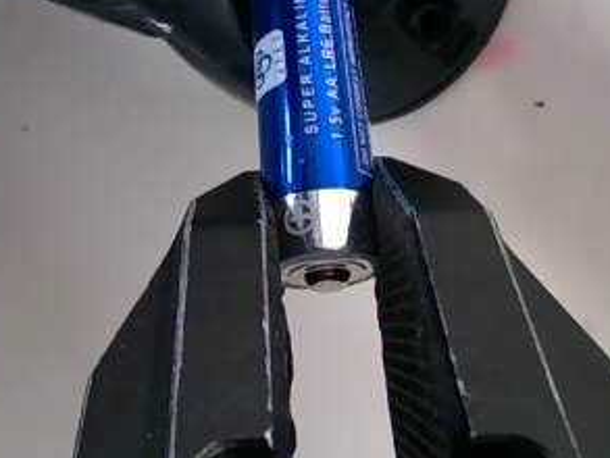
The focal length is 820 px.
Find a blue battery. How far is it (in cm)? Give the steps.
Pixel: (307, 65)
Edges: (256, 106), (366, 98)
Span in pixels = sqrt((366 - 256)**2 + (106 - 98)**2) = 110 px
Actual span ~ 1.4 cm
Distance = focal length * actual span / span in pixels = 820 * 1.4 / 110 = 10.4 cm
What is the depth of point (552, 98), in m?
0.136
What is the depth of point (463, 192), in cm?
8.8
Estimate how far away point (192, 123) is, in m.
0.157
